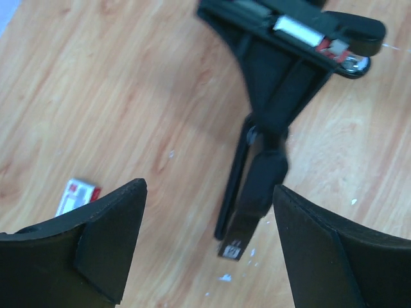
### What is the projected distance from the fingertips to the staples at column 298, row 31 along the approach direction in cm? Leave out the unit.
7

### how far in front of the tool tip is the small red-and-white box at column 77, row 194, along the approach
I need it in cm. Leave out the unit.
8

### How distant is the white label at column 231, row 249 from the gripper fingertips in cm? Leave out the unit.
12

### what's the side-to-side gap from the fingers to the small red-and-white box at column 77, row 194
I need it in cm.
left by 17

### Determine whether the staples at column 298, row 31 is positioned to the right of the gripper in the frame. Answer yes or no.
yes

